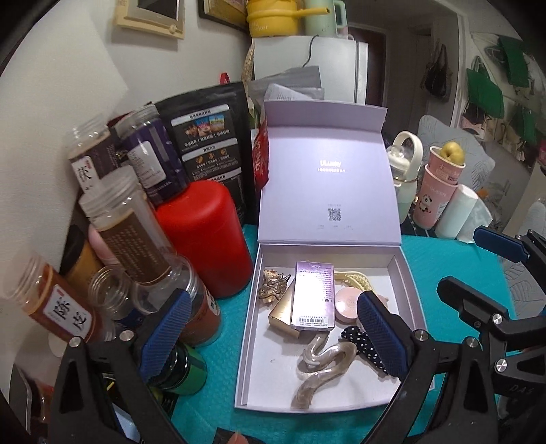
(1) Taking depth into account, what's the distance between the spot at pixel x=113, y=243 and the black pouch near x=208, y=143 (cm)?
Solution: 19.8
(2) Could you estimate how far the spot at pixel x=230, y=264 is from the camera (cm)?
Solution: 26.6
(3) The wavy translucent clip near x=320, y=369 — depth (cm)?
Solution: 19.4
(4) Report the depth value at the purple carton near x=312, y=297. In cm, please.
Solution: 23.5
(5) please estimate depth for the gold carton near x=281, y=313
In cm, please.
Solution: 23.9
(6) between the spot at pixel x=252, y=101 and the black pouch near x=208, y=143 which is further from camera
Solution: spot at pixel x=252, y=101
